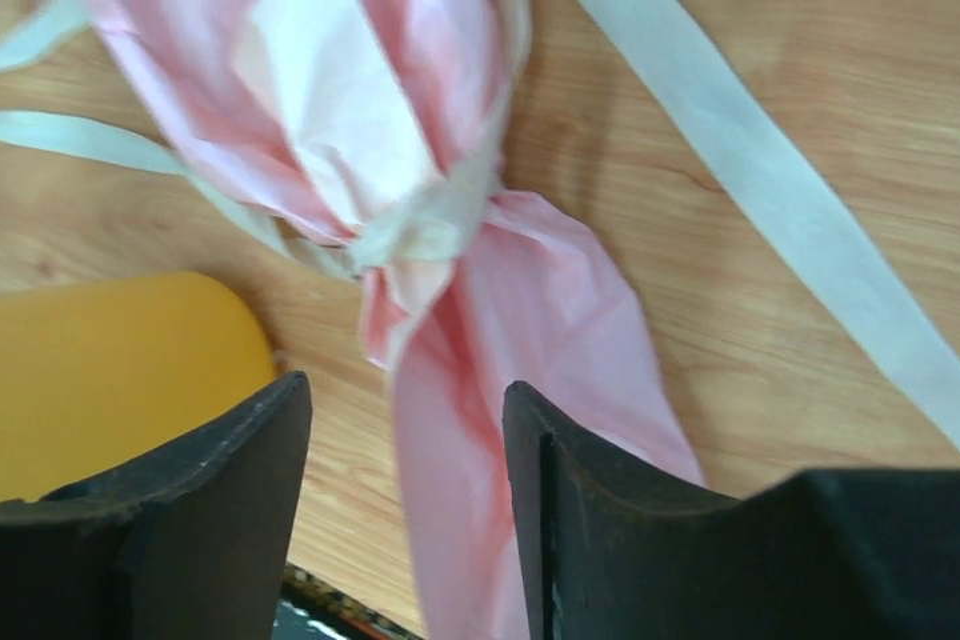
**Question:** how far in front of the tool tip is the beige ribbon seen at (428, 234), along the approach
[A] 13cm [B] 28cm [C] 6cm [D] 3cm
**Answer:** [C]

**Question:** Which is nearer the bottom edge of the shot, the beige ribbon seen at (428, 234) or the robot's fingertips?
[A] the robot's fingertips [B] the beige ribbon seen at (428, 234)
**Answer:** [A]

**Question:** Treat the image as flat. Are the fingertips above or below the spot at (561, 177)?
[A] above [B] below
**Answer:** [B]

